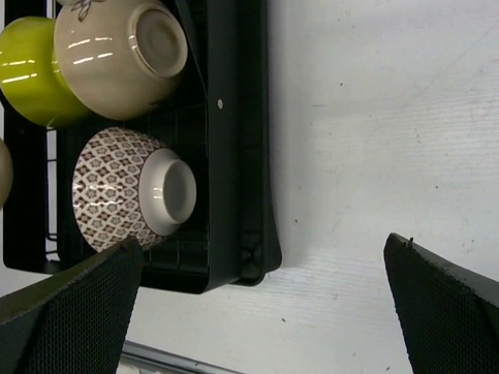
Hey, the gripper's getting a bit close to the lime-yellow bowl at (28,74) — which way should it scoot sideways to back off? Right
Where the dish rack at (214,121) is the reference, is the patterned bowl at (133,188) right or left of it in the photo? Left
After the gripper moves 300 mm in its pointing direction, are the fingertips beyond the point level with the dish rack at (214,121)? Yes
To head to the dish rack at (214,121), should the patterned bowl at (133,188) move down or up in the image? Up
